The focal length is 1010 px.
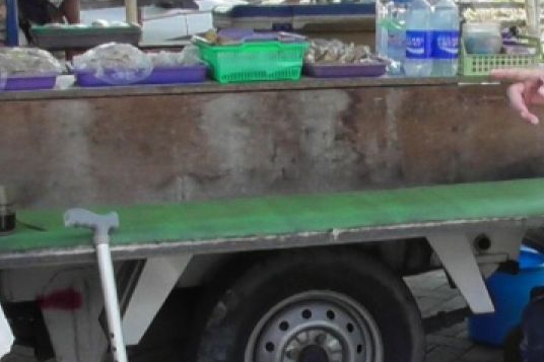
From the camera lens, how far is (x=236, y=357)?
3.08 metres

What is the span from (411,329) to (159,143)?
98cm

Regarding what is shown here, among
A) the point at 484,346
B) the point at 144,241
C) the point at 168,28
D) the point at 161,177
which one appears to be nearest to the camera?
the point at 144,241

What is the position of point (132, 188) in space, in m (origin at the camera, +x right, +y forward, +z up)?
(-0.42, 3.08, -0.02)

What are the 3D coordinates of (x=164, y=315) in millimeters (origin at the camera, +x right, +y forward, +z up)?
(-343, 3250, -433)

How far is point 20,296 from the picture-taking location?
2886 mm

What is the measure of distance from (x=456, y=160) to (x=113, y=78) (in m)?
1.15

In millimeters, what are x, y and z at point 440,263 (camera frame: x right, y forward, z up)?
(543, 3219, -264)

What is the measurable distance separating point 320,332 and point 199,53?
3.15 ft

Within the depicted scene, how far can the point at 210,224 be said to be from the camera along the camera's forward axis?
2.76 meters

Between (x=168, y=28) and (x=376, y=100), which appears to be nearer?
(x=376, y=100)

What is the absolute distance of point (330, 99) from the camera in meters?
3.17

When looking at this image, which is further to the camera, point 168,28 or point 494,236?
point 168,28

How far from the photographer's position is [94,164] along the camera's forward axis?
304 centimetres

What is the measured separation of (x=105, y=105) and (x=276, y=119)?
0.53 meters

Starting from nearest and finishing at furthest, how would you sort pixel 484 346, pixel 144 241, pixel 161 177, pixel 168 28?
1. pixel 144 241
2. pixel 161 177
3. pixel 484 346
4. pixel 168 28

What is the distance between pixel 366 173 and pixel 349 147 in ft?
0.35

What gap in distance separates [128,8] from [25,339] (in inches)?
155

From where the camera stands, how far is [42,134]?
2.98 meters

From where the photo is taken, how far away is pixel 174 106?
306cm

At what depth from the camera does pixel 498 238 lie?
3165 millimetres

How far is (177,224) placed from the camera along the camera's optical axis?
277cm

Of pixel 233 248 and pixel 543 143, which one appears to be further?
pixel 543 143
